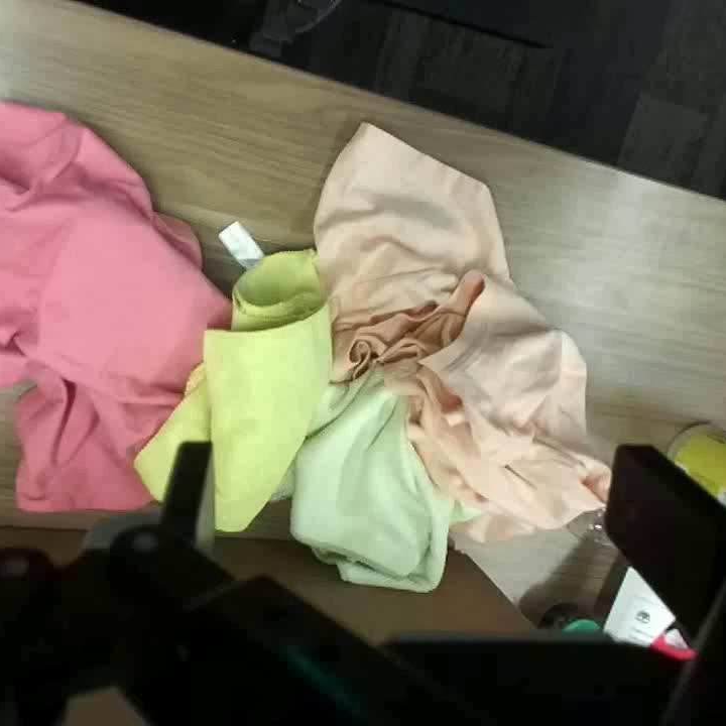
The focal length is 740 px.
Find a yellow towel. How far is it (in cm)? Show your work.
Pixel: (255, 386)
Endpoints: (203, 356), (312, 417)
Span in pixels = √((312 − 203)² + (417 − 356)²) = 125 px
True span ≈ 8.7 cm
Distance from the camera = focal length × true span / span in pixels = 740 × 8.7 / 125 = 51.5 cm
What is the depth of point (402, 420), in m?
0.531
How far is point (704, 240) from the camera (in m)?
0.619
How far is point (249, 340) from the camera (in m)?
0.481
